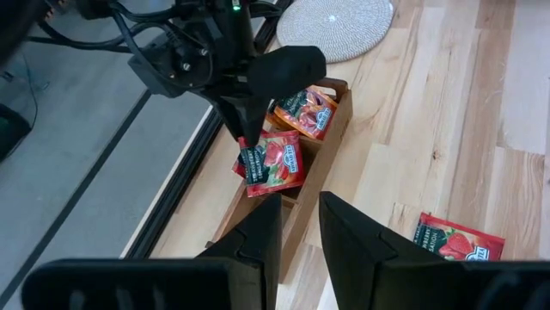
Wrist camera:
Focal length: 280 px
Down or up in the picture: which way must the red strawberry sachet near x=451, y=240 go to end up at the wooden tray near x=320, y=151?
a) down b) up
b) up
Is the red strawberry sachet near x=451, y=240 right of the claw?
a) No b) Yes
b) Yes
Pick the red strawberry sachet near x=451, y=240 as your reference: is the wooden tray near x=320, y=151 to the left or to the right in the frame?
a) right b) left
b) left
